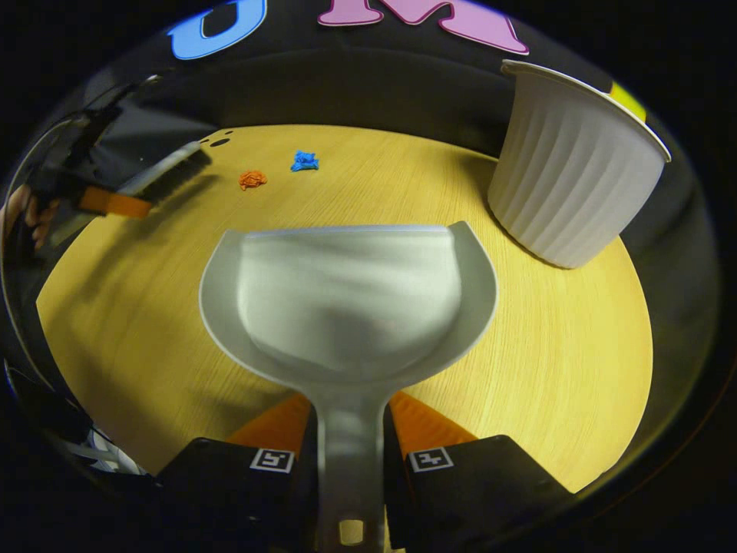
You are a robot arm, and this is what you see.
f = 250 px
the spot at pixel x=388, y=460 observed depth = 7 centimeters
the spot at pixel x=243, y=120 vs the spot at pixel x=234, y=177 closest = The spot at pixel x=234, y=177
the spot at pixel x=261, y=156/the spot at pixel x=240, y=132 closer to camera = The spot at pixel x=261, y=156
the spot at pixel x=431, y=131 camera depth = 41 centimeters
the spot at pixel x=417, y=250 distance to camera = 18 centimeters
d(the spot at pixel x=388, y=460, the spot at pixel x=240, y=132) = 71 centimeters
direct distance the spot at pixel x=243, y=120–the spot at pixel x=431, y=131 = 48 centimeters
